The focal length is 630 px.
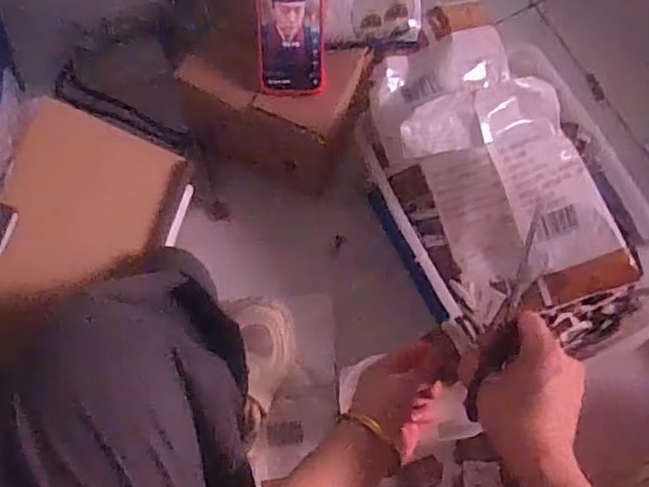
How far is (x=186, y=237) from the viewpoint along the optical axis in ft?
2.953

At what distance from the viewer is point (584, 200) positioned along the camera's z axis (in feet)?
2.411

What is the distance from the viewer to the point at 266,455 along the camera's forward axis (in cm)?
80.1

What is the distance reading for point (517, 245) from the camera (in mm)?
753

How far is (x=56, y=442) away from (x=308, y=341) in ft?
1.705

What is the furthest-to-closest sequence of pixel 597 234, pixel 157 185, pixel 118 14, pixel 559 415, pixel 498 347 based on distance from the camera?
pixel 118 14, pixel 597 234, pixel 157 185, pixel 498 347, pixel 559 415

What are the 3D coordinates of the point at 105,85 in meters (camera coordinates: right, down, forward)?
(-0.314, -0.226, 0.922)

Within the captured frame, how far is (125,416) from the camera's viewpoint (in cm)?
37.8

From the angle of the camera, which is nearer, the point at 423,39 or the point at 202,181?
the point at 423,39

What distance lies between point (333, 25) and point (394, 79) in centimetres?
11.2

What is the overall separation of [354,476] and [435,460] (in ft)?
1.277

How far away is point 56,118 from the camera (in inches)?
24.23

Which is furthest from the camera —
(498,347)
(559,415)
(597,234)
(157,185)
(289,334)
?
(289,334)

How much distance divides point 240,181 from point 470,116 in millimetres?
338

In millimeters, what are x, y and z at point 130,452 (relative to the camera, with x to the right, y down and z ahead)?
(-117, 125, 374)

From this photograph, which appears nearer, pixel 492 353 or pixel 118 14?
pixel 492 353

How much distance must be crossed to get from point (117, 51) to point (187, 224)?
26.9cm

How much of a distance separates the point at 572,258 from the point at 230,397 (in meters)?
0.475

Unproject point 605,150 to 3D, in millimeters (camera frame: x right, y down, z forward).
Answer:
(363, -120, 814)

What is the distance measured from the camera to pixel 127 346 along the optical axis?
15.39 inches

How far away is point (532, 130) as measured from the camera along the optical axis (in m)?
0.755

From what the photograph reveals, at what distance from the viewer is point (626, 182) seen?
0.811 meters
